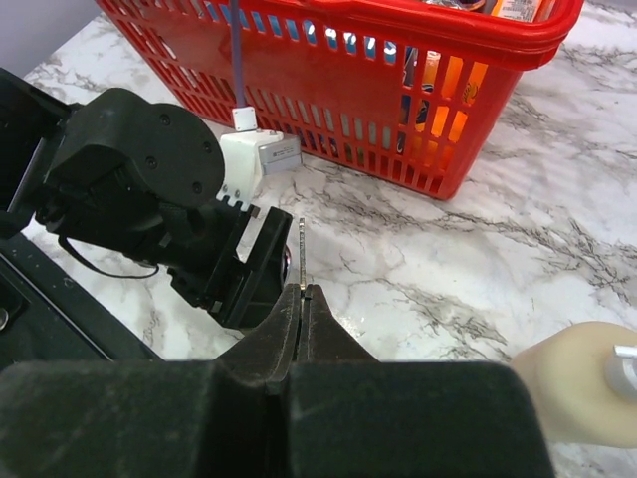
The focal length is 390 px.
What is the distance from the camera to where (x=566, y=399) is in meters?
0.24

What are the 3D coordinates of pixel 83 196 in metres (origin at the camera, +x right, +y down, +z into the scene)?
(-0.129, -0.024, 0.209)

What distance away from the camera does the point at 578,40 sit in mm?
513

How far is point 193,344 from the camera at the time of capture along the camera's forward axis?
40.8 cm

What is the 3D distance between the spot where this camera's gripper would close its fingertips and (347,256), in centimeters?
27.9

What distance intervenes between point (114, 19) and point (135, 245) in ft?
0.94

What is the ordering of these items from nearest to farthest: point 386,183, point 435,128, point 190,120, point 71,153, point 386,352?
point 71,153, point 190,120, point 435,128, point 386,352, point 386,183

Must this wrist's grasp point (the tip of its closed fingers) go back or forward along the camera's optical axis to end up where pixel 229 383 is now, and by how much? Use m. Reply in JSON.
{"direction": "back", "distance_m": 0.108}

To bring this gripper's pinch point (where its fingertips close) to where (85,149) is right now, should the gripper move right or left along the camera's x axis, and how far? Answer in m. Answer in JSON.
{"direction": "left", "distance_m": 0.101}

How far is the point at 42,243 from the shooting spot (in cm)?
49.0

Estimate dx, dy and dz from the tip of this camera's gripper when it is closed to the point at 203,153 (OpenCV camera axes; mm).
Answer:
(-59, -68, 66)

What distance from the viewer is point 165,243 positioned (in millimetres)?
271

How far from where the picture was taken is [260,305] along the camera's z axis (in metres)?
0.33

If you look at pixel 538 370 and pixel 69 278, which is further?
pixel 69 278

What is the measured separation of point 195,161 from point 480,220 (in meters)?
0.32

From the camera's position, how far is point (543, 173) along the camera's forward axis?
43.6 cm

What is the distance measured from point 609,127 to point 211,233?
0.46 metres

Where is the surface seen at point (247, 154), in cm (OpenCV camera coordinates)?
(-5.7, -6.6, 30.1)

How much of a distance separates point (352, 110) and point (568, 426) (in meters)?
0.29

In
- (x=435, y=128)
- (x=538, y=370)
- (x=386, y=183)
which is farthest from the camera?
(x=386, y=183)

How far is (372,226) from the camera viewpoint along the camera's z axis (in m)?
0.44

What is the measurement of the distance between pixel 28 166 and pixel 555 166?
0.48 metres

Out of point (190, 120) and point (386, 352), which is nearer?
point (190, 120)

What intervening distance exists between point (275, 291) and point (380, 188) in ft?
0.63

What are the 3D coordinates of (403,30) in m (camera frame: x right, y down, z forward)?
(0.050, -0.127, 0.234)

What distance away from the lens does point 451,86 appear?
0.909ft

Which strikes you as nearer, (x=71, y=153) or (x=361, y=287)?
(x=71, y=153)
